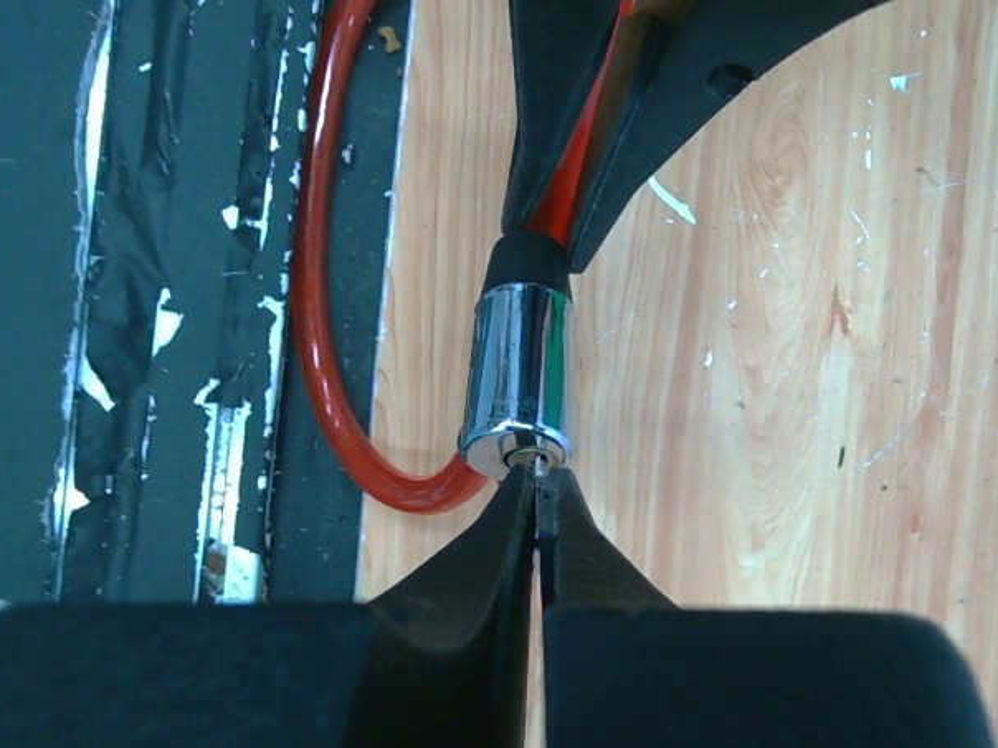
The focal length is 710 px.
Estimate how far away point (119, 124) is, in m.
0.23
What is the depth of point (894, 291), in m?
0.34
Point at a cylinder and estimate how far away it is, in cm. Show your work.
Position in the image: (514, 433)
Endpoints: (470, 382), (567, 380)
Apparent size = √((567 - 470)² + (382 - 380)²) = 97 px
Physical size ≈ 2.1 cm
Distance = focal length × physical size / apparent size = 710 × 2.1 / 97 = 15.4 cm
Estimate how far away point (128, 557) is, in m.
0.24
